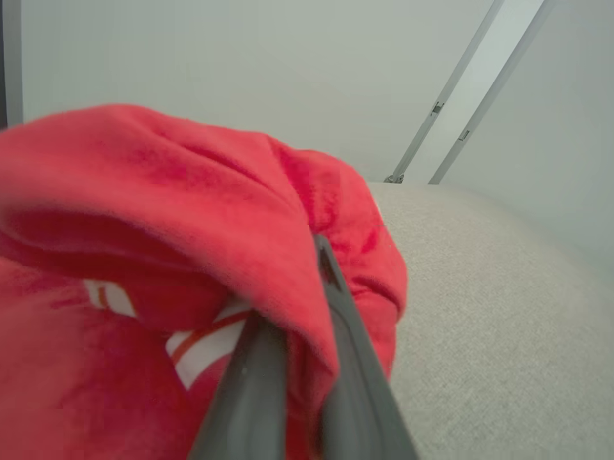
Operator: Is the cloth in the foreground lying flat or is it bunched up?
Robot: The cloth is bunched up into raised folds.
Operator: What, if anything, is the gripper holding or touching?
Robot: Red fabric with white markings
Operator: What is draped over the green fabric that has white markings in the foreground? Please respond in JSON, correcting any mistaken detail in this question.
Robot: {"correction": "The fabric with white markings in the foreground is red, not green.", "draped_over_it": "a raised fold of the same red fabric"}
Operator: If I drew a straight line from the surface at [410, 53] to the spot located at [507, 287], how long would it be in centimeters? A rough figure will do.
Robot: 71 cm
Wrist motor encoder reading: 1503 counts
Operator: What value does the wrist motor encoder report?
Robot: 1503 counts
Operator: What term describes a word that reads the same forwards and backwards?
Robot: Such a word is called a palindrome.
